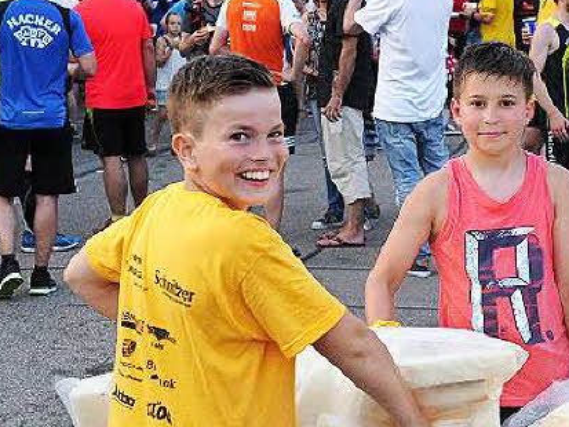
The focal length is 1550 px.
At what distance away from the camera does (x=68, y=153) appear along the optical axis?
31.4 feet

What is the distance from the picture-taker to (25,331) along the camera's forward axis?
8.47 meters

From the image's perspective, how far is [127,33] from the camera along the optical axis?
425 inches

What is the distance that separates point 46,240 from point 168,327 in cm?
665

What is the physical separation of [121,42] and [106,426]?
7.80 m

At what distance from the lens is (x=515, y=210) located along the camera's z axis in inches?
156

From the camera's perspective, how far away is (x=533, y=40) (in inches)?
413

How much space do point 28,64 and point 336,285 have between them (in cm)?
227

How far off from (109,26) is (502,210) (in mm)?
7201

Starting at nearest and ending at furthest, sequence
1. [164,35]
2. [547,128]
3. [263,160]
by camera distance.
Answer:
[263,160] < [547,128] < [164,35]

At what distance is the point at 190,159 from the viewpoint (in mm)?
2981

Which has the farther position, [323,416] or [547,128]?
[547,128]

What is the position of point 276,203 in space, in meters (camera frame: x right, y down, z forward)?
(-0.05, -0.07, 9.98)

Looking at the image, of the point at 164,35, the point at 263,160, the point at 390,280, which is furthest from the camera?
the point at 164,35

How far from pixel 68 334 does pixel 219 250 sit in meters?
5.65

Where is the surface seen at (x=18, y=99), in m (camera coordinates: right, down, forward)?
(-1.58, -0.67, 9.37)

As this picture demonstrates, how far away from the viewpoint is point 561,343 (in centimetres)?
391

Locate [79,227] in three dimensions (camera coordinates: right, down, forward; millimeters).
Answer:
(-1551, 111, 11876)

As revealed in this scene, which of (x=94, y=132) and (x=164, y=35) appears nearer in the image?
(x=94, y=132)

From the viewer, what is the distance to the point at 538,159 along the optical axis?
4124mm

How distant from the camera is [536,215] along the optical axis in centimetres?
396

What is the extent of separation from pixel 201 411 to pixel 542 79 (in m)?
7.75

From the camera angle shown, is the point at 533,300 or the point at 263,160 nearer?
the point at 263,160
